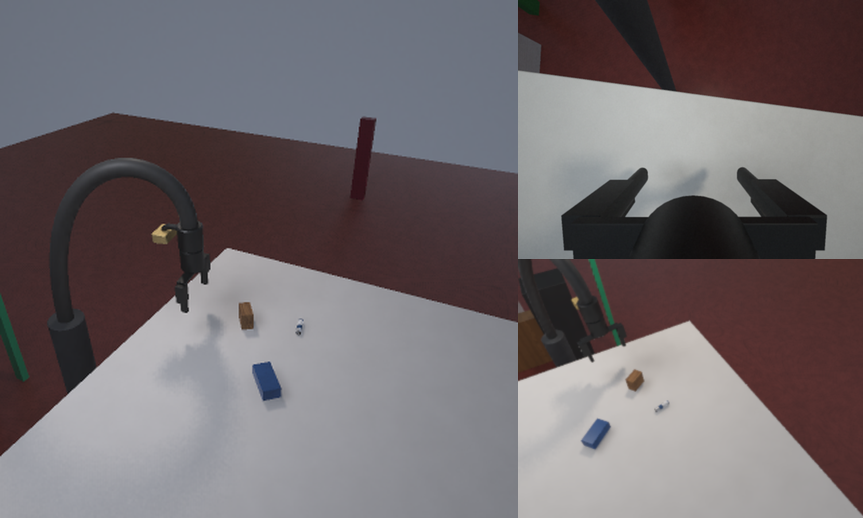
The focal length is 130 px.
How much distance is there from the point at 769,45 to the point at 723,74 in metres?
0.46

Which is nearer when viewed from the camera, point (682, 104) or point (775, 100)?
point (682, 104)

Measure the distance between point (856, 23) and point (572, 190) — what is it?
7.016ft

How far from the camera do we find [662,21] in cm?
110.0

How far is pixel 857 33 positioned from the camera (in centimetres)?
115.8

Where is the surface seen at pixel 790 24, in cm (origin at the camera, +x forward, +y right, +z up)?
(113.5, 85.1, 89.7)

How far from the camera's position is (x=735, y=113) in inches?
9.16

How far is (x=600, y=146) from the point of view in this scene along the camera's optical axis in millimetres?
229

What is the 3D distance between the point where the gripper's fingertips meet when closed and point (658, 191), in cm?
11.0

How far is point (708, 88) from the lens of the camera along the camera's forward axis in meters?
1.15

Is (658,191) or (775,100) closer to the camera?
(658,191)

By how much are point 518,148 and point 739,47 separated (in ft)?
4.47

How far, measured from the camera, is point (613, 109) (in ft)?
0.74

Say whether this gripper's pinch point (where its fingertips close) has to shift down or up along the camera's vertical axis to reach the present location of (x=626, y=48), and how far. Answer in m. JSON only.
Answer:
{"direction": "up", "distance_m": 0.722}

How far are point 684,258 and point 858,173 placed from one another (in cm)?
37.9

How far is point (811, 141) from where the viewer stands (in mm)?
240

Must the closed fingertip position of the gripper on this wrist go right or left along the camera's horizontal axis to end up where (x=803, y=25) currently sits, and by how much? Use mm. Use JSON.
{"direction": "right", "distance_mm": 963}

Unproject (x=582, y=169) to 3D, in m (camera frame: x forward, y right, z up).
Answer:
(0.230, -0.187, -0.069)

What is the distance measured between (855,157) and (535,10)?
1.97 meters

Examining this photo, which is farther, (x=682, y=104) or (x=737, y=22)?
(x=737, y=22)

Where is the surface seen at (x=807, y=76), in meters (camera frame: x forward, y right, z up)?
(1.166, 1.020, 0.469)

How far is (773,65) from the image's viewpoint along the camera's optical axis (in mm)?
1151

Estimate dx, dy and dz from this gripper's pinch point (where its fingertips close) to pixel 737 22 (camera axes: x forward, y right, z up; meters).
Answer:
(0.958, 0.394, 0.958)

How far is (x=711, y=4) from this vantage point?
110.5cm

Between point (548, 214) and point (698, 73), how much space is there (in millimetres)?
1142
